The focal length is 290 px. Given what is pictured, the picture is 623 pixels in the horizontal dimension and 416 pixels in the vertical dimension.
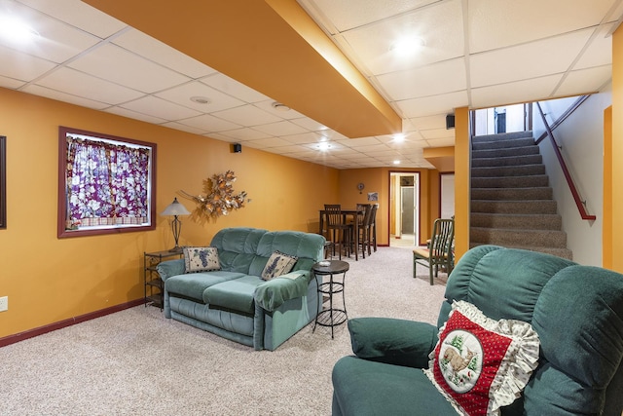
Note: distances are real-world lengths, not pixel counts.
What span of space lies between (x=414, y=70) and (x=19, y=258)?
12.7ft

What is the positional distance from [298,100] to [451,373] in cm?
222

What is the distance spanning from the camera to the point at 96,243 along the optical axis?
3.23m

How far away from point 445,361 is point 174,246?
3582mm

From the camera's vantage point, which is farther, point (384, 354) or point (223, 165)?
point (223, 165)

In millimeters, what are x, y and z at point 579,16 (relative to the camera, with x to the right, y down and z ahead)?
(1489, -1065, 1604)

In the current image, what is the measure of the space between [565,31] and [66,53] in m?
3.23

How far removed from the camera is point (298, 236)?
10.8ft

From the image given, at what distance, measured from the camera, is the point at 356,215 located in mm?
6246

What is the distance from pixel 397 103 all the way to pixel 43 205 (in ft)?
12.2

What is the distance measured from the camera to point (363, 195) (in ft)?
26.9

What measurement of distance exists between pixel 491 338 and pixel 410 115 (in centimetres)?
280

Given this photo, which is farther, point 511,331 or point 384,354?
point 384,354

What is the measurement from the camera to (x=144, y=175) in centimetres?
369

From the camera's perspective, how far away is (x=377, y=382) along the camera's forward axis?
131 cm

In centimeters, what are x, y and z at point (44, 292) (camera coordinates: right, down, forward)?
(-263, 83, 285)

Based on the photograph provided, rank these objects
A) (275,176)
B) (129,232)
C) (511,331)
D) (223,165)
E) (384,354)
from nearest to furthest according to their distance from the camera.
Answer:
(511,331) → (384,354) → (129,232) → (223,165) → (275,176)

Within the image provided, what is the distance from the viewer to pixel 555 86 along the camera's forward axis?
2.58 metres

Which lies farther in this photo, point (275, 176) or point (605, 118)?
point (275, 176)

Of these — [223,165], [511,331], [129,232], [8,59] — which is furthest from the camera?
[223,165]

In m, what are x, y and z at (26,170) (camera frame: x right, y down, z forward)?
(-2.69, -0.36, 2.73)

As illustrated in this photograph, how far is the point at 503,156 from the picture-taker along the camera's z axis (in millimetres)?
5074

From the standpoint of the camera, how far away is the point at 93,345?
260cm
